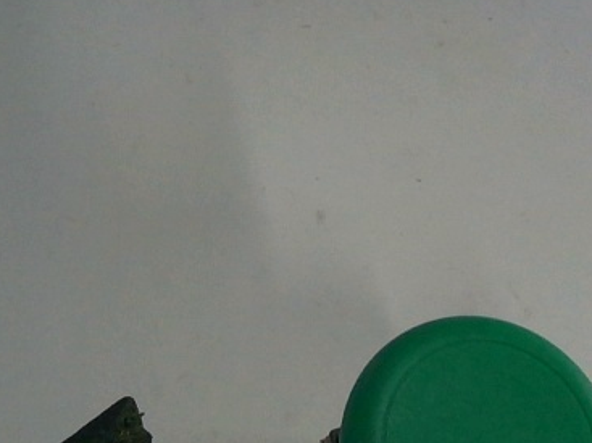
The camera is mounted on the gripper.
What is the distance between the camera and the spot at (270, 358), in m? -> The camera is 0.168 m from the spot at (270, 358).
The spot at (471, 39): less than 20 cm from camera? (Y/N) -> N.
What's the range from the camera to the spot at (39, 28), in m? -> About 0.233 m from the camera.
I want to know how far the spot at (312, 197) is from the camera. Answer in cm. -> 19.6 cm or so.
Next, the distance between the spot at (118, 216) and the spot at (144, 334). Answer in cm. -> approx 3.8 cm
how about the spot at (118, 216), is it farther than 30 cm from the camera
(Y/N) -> N.
